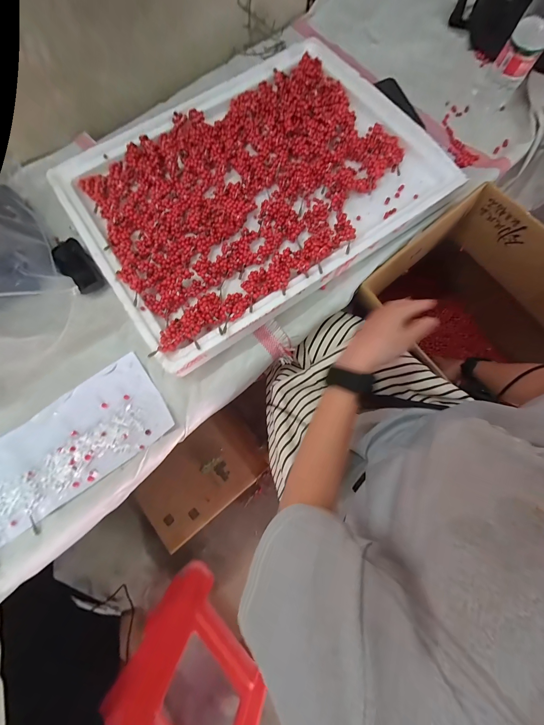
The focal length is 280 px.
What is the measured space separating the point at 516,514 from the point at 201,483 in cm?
84.8

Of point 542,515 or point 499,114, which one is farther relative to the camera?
point 499,114

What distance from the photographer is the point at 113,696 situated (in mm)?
518

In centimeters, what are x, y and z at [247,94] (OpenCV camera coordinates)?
(-4.7, -52.5, 55.5)

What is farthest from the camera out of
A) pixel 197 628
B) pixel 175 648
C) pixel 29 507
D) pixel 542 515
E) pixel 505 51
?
pixel 197 628

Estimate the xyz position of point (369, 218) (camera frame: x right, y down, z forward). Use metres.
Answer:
(0.170, -0.251, 0.492)

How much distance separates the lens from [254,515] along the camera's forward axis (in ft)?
3.189

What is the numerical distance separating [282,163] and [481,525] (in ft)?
1.908

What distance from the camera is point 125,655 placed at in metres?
0.655

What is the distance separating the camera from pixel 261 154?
1.700ft

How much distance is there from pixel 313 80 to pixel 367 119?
0.457ft

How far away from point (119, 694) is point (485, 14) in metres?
1.582

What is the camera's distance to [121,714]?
49.9 cm

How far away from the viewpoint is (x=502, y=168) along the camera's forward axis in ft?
1.699

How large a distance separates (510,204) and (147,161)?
61.3cm

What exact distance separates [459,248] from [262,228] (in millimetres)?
401

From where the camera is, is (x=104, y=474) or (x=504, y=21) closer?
(x=104, y=474)

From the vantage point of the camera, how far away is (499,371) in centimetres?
45.4

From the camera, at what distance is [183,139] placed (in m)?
0.524

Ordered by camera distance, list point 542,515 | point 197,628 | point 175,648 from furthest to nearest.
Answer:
point 197,628 → point 175,648 → point 542,515

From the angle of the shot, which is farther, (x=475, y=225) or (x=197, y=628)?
(x=197, y=628)

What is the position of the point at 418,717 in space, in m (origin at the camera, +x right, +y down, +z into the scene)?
(0.049, 0.119, 0.095)

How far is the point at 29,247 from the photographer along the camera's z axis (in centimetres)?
45.1
